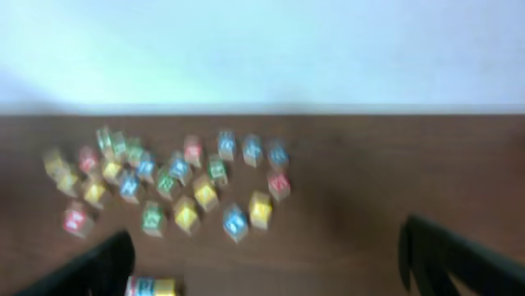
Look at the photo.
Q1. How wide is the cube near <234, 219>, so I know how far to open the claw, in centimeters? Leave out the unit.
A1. 4

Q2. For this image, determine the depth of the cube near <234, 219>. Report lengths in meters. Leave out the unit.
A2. 0.44

